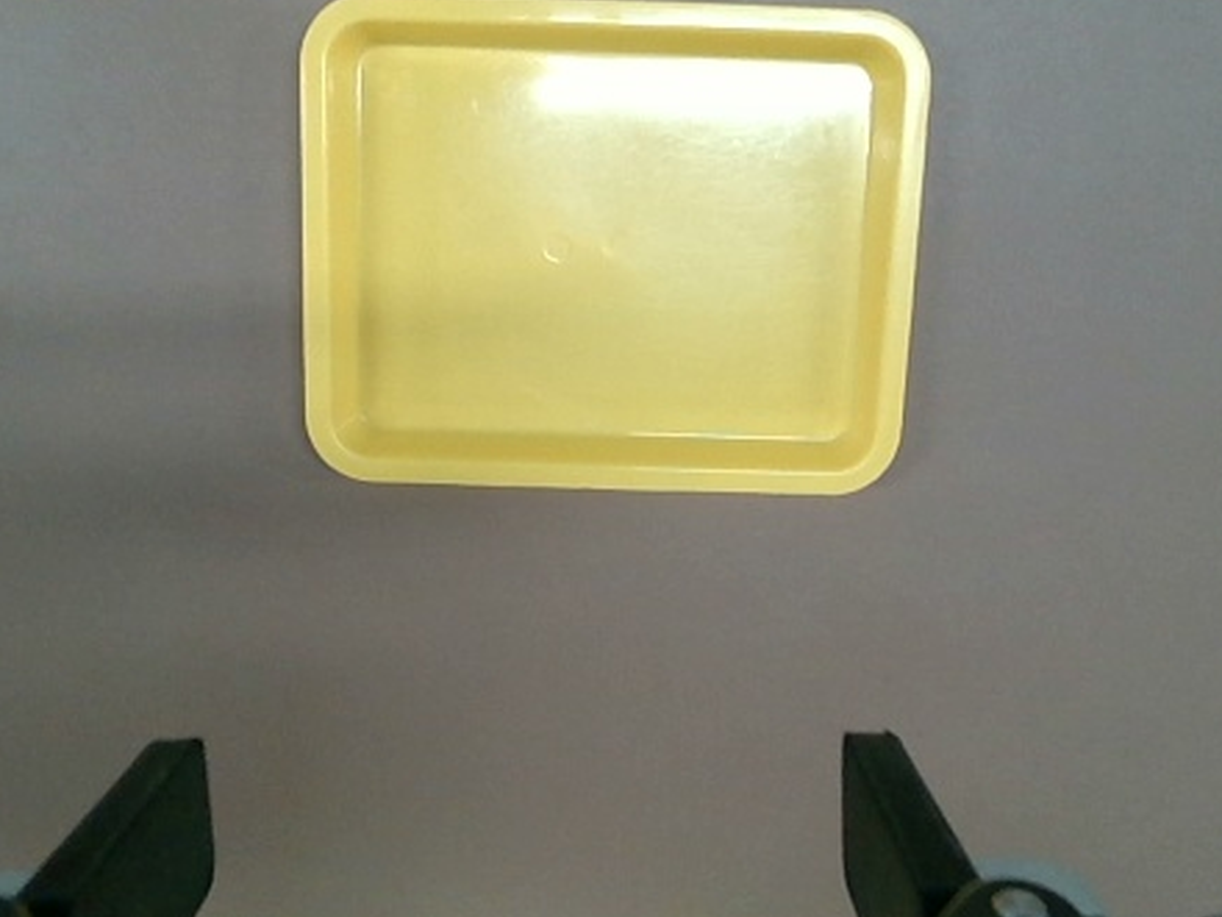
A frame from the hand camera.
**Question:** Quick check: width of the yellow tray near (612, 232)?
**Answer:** 33.2 centimeters

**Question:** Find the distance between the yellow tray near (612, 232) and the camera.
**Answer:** 60.8 centimeters

